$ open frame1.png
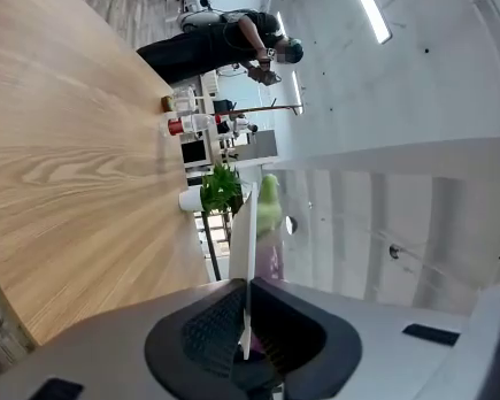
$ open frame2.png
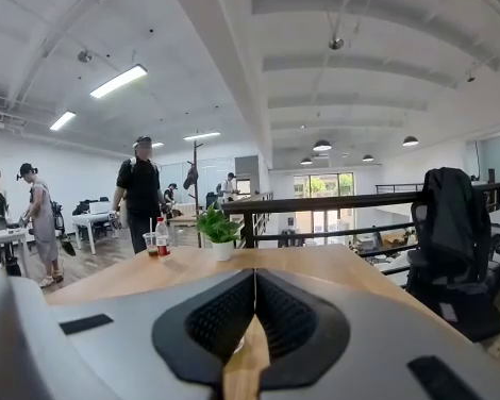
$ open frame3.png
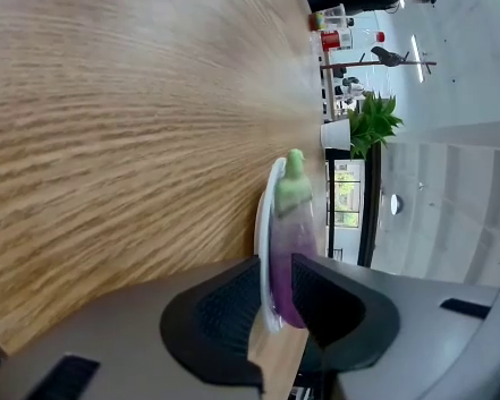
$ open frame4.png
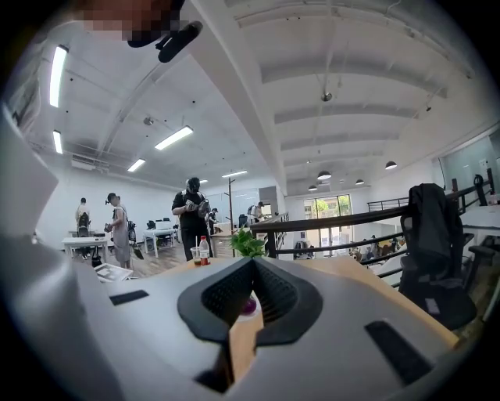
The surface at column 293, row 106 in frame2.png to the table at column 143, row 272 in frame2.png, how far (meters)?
4.602

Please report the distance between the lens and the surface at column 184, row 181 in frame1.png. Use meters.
0.767

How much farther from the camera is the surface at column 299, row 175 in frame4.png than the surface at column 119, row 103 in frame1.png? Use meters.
5.323

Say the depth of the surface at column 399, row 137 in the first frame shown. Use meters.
2.174

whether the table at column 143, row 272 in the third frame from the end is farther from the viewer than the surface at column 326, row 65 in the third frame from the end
No.

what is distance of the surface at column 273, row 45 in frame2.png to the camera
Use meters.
2.067

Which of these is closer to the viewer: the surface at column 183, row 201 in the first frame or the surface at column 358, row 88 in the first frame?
surface at column 183, row 201 in the first frame

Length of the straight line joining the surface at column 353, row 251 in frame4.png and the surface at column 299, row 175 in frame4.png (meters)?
4.399

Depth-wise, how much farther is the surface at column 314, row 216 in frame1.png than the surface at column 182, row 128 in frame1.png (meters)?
5.095

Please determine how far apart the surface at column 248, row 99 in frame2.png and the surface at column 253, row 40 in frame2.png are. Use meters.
1.401

